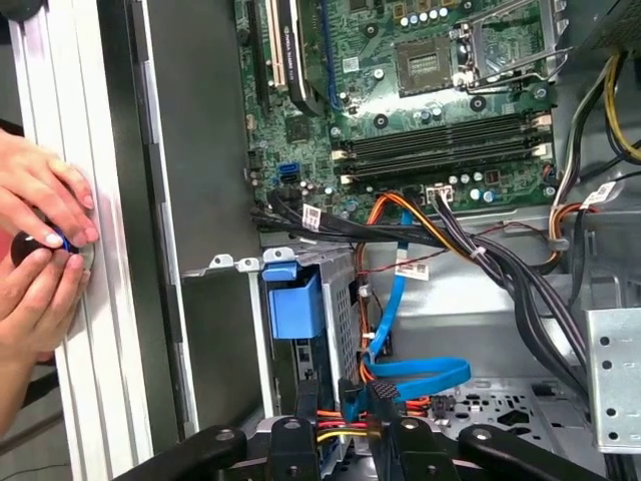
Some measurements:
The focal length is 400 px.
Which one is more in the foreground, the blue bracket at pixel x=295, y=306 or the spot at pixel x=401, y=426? The spot at pixel x=401, y=426
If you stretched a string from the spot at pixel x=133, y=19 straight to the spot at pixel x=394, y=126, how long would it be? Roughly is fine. 8 inches
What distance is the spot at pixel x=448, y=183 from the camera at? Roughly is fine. 12 inches
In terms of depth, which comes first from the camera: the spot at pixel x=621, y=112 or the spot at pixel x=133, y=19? The spot at pixel x=133, y=19
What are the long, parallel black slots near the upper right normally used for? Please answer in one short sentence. They are normally used for holding memory modules.
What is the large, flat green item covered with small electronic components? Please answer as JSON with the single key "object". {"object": "motherboard"}
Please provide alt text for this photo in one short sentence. An open computer case with exposed wiring, with a person's hands at the left.
